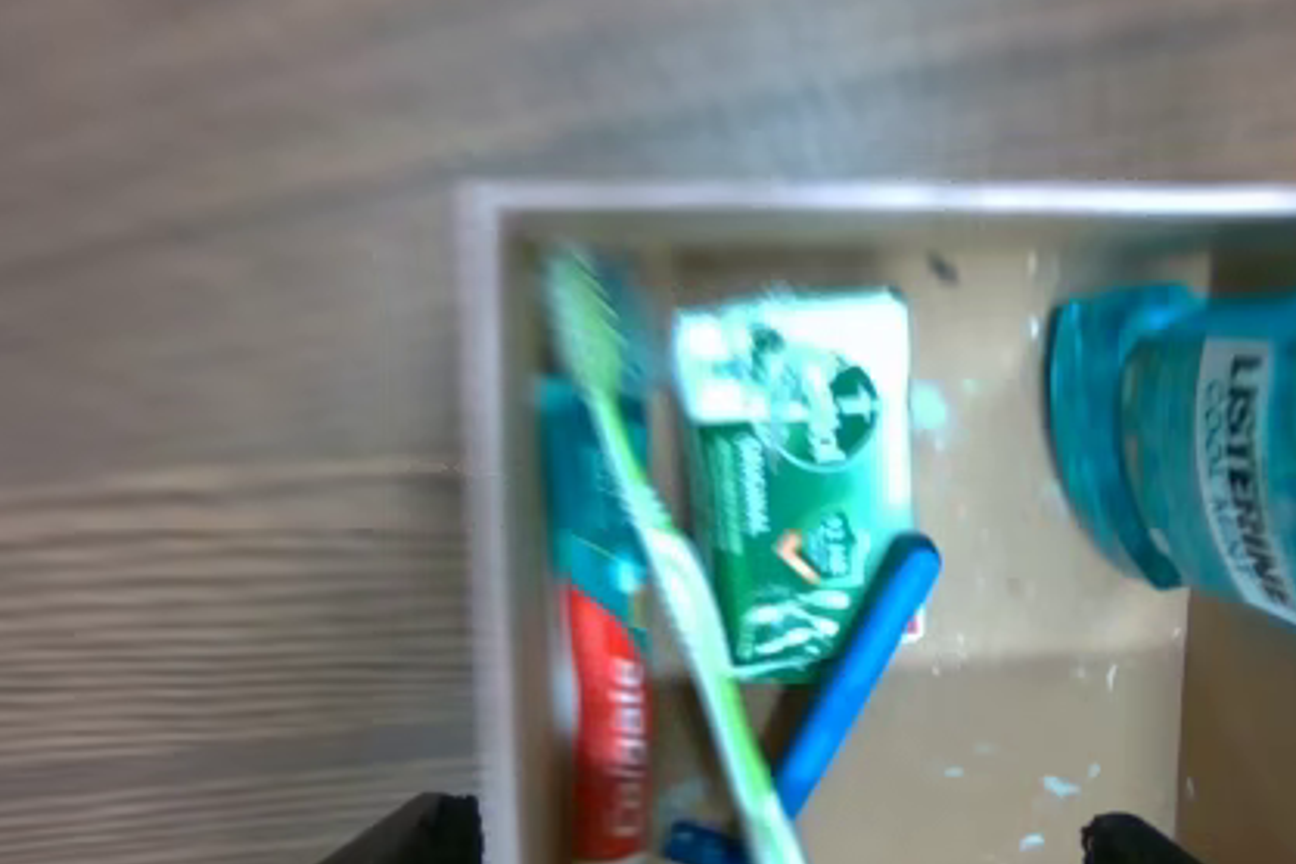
Calling sorted(objects, key=lambda o: o.y) on pixel coordinates with y pointing down, which is first, the toothpaste tube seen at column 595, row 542 or the green packet seen at column 787, row 355? -> the green packet
Counting pixel columns from the left edge, does the container seen at column 1092, row 694 come before the middle column? -> no
